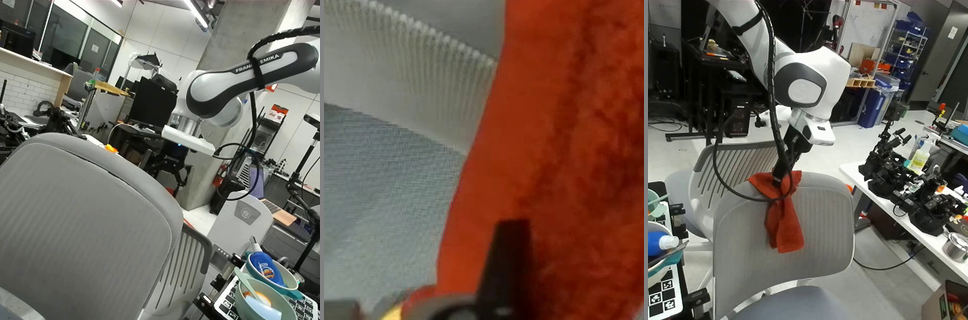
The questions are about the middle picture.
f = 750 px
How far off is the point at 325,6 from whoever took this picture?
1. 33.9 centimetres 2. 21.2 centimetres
2
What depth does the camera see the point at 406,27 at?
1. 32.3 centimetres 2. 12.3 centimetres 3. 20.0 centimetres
3
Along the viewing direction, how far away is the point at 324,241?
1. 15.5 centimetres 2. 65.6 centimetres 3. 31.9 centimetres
2
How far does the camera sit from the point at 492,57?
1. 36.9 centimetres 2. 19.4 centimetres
2
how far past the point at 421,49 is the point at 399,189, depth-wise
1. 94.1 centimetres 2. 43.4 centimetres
2
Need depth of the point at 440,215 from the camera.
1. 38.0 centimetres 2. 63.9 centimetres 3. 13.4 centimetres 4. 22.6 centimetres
2
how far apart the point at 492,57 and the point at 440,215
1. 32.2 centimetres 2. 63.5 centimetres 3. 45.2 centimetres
3
